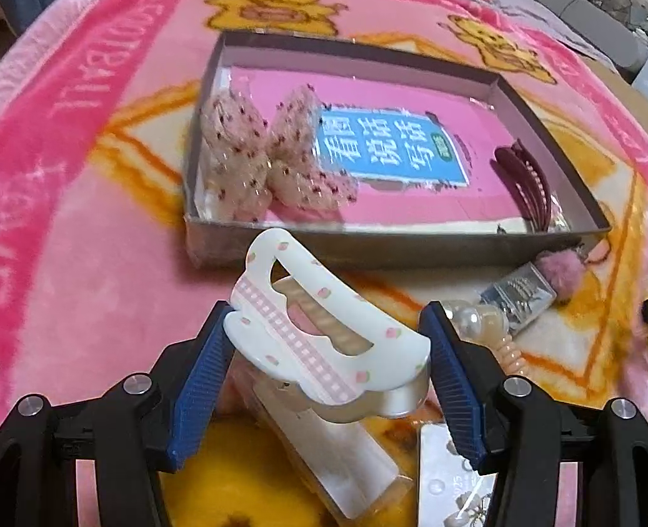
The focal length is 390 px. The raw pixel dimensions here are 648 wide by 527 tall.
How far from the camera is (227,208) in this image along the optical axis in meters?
0.202

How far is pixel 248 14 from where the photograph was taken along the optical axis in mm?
390

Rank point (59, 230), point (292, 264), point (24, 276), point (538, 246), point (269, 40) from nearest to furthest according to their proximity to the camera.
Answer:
point (292, 264), point (24, 276), point (59, 230), point (538, 246), point (269, 40)

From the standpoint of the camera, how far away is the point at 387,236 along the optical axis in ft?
0.625

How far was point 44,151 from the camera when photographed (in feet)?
0.722

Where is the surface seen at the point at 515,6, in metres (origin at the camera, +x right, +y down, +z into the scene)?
(0.481, -0.620, 0.710)

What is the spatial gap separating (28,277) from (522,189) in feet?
1.180

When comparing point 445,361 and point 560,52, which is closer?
point 445,361

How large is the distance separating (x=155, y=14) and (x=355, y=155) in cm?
32.3

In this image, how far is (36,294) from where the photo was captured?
0.165 meters

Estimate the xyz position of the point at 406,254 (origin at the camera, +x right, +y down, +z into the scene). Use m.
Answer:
(0.045, -0.005, 0.208)

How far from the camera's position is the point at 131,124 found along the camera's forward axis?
252 mm

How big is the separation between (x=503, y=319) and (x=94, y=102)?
331 mm

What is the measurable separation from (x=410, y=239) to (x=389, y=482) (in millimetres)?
119

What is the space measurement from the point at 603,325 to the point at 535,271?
0.088 m

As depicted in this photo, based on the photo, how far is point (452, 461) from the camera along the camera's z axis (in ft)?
0.494

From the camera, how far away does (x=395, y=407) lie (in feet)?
0.325

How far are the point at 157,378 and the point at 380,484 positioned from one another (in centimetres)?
10.8

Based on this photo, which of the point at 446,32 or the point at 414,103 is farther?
the point at 446,32

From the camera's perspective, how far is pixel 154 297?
18.3 centimetres

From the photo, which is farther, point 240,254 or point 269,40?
point 269,40

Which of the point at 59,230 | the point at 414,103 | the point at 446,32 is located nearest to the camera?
the point at 59,230

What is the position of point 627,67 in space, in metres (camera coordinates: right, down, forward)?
(1.395, -0.838, 1.173)
